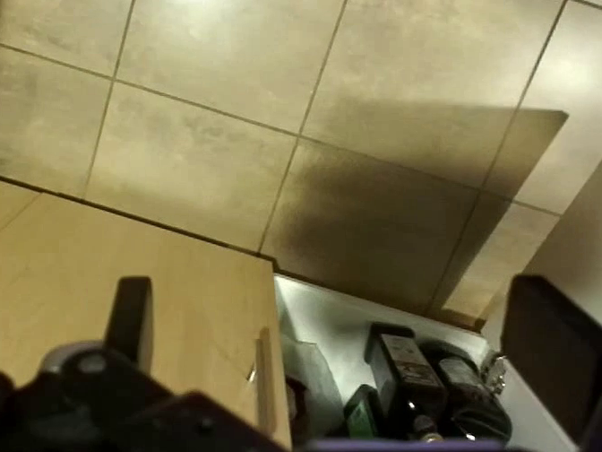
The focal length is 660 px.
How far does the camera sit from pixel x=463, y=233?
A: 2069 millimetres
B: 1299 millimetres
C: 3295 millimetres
B: 1299 millimetres

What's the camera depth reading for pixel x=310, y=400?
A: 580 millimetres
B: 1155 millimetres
B: 1155 millimetres

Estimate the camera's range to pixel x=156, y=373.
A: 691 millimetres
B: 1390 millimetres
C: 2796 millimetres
A: 691 millimetres

